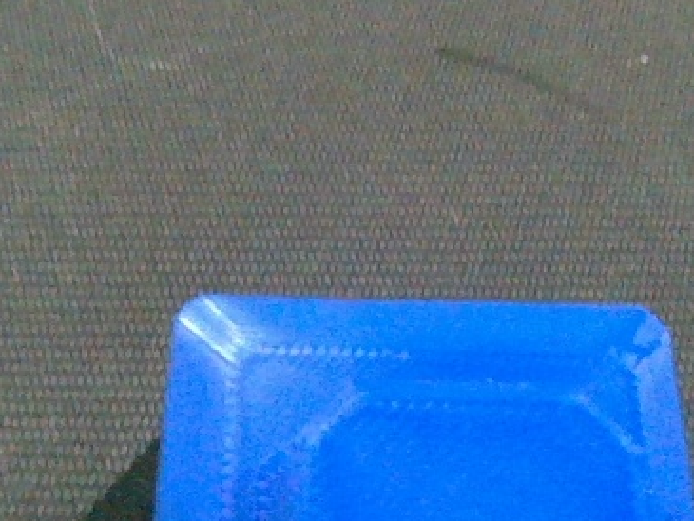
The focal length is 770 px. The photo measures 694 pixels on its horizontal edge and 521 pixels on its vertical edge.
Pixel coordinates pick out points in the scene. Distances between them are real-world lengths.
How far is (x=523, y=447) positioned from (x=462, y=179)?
0.094 m

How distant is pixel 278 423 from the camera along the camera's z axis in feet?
0.212

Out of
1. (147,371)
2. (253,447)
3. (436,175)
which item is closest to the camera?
(253,447)

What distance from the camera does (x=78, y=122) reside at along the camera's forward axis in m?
0.157

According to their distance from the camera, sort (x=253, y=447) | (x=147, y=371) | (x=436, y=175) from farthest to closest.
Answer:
1. (x=436, y=175)
2. (x=147, y=371)
3. (x=253, y=447)

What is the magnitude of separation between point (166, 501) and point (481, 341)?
0.098 feet

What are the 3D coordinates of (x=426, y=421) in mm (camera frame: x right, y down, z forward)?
(7, 14, 67)

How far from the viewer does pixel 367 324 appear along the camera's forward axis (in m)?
0.068

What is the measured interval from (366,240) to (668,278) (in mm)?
57

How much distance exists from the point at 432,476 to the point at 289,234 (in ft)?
0.284

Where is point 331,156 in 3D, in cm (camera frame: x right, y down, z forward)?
(-0.3, -2.1, 15.5)

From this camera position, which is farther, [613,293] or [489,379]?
[613,293]

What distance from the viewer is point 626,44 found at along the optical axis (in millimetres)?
172

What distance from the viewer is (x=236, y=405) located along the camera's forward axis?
0.065 metres

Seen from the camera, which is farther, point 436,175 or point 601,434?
point 436,175

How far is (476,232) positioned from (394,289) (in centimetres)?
1.9

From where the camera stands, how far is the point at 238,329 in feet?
0.222

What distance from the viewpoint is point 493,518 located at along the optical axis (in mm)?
64

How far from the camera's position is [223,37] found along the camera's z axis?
0.168 meters

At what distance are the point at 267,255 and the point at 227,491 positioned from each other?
85 mm

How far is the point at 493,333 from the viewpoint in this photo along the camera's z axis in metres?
0.068

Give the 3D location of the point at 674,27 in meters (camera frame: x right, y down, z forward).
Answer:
(0.074, -0.053, 0.175)
